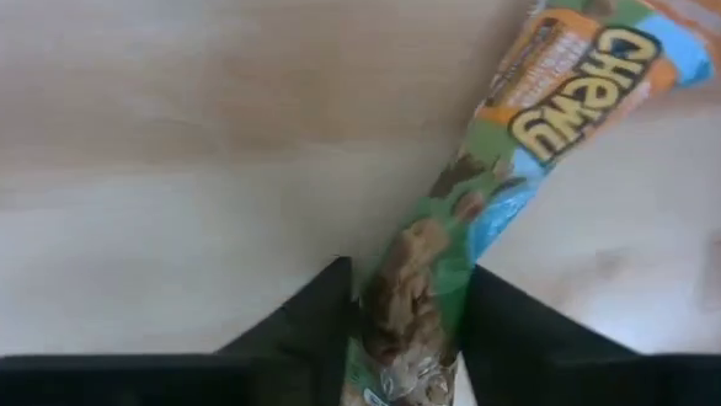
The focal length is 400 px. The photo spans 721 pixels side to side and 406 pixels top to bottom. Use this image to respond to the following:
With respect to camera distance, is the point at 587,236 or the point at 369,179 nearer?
the point at 369,179

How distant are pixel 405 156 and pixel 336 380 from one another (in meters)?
0.06

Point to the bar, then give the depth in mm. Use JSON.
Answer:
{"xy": [581, 67], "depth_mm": 79}

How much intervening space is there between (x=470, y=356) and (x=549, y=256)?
0.188 ft

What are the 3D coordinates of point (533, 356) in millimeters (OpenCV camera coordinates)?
(26, 23, 61)

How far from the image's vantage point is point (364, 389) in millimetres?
92

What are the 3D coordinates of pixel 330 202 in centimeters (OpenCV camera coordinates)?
(-0.8, 0.0, 10.6)

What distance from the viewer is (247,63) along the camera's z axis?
91 mm

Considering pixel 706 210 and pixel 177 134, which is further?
pixel 706 210

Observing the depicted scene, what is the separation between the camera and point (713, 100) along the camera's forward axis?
12.1 cm

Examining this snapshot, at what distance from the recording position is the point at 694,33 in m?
0.08

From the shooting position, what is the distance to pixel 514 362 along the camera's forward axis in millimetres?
66

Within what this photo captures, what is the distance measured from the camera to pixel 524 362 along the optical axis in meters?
0.06

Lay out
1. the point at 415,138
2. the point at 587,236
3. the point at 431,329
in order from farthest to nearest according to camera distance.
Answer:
the point at 587,236
the point at 415,138
the point at 431,329

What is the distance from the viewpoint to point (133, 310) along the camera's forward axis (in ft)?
0.34

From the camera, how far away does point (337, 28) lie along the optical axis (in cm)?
9.3

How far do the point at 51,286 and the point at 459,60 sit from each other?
0.382ft
